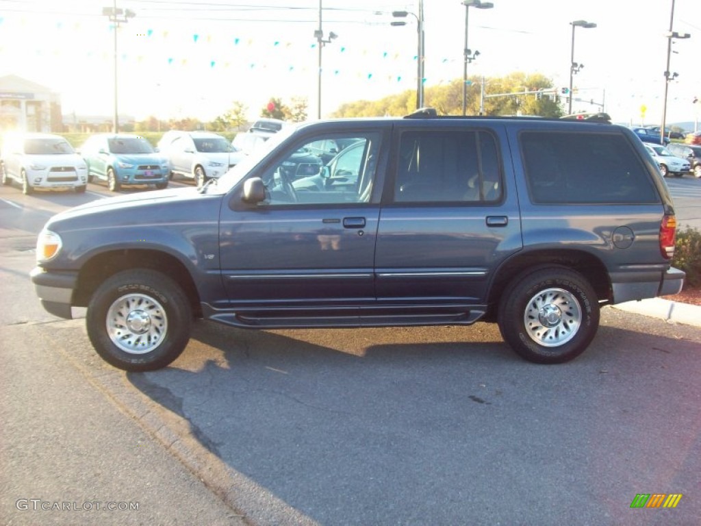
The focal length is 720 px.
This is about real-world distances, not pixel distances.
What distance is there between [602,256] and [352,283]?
2.02 metres

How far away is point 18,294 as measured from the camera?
8.45 metres

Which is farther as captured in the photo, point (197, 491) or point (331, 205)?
point (331, 205)

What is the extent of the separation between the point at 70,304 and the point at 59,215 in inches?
29.7

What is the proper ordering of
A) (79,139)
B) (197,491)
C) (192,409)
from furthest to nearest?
1. (79,139)
2. (192,409)
3. (197,491)

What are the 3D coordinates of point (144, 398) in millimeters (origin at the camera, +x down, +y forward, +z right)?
(955, 5094, -1453)

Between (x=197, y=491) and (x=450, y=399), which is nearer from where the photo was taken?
(x=197, y=491)

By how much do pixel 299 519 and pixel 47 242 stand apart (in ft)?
10.7

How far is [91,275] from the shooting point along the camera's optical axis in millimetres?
5762

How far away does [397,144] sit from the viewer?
18.8 feet

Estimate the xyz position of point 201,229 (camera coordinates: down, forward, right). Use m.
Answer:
(-0.25, 5.49, -1.13)

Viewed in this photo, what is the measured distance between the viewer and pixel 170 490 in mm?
3766

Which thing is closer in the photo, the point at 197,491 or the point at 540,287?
the point at 197,491

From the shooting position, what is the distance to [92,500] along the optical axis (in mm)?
3678

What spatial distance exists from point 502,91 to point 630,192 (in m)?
63.7

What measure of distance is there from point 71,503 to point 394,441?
6.02 feet

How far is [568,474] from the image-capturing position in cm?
396

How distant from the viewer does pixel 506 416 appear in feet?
15.6

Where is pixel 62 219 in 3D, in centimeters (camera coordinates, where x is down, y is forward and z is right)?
(-34, 562, -224)

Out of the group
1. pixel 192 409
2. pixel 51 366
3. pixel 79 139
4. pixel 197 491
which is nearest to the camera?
pixel 197 491

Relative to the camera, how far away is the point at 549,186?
5836mm

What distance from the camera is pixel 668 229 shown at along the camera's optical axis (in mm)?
5828

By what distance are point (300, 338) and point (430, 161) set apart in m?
2.02
